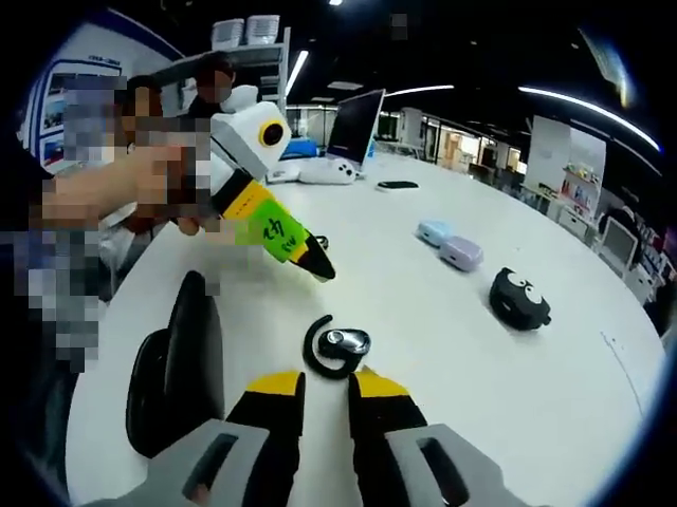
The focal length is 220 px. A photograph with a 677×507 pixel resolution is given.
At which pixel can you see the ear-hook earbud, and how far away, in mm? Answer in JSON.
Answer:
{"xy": [337, 344], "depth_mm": 133}

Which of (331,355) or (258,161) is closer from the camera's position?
(331,355)

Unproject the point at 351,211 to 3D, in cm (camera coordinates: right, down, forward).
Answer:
(3.4, -8.9, 35.1)

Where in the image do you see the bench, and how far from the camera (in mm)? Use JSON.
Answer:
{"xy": [444, 350], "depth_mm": 139}

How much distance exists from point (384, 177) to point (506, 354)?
57.8 centimetres

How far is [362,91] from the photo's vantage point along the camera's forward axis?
4193 mm

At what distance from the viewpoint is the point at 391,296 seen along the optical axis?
188mm

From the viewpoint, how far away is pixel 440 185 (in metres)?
0.613

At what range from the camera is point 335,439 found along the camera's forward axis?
0.091 meters

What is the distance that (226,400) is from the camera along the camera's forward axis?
103mm

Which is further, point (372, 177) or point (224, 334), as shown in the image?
point (372, 177)

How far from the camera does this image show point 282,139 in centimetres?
18.4

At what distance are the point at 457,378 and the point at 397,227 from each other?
232 mm

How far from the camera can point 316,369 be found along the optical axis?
4.97 inches

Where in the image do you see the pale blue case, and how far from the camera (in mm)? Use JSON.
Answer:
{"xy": [434, 233], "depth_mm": 259}

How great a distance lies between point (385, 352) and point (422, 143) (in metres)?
5.517

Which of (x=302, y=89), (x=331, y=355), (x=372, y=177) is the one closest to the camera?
(x=331, y=355)

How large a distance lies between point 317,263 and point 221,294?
3.69 inches

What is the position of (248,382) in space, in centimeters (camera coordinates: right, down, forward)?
(-5.0, 7.0, 11.6)

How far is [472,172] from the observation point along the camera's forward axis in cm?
401.3
